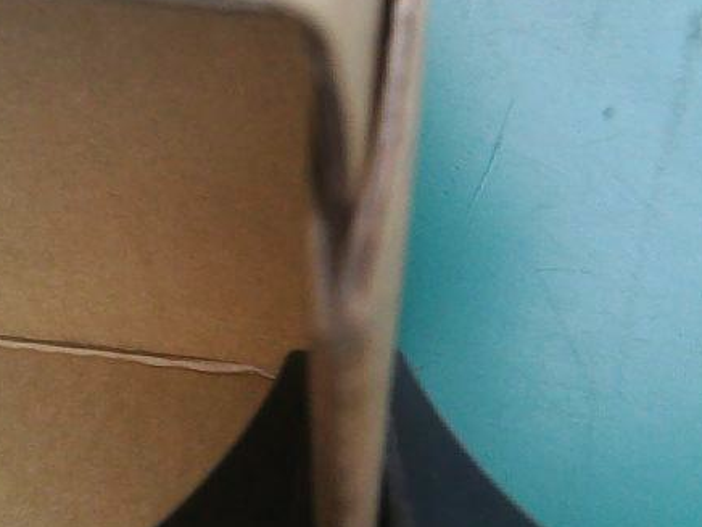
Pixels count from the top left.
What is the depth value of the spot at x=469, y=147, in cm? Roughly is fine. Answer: 27 cm.
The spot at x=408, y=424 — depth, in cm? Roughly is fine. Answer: 10 cm.
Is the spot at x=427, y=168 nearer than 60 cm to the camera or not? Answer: Yes.
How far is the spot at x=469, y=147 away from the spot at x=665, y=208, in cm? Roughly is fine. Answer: 7 cm.
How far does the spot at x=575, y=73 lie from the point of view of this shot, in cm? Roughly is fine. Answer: 26 cm.
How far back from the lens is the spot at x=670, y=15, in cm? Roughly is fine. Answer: 25 cm.
